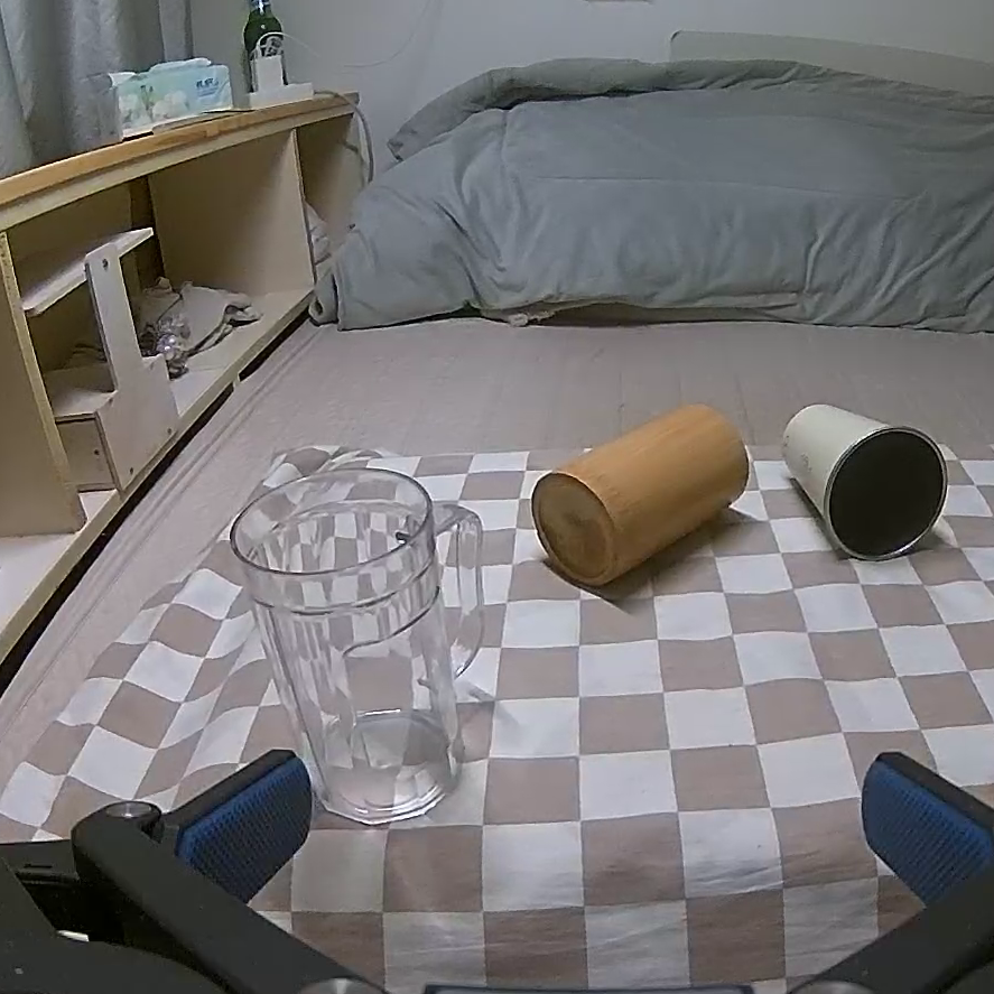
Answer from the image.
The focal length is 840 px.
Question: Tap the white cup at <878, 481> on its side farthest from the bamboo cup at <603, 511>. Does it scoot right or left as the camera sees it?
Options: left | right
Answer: left

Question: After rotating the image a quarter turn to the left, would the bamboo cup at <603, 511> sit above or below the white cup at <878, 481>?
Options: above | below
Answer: below

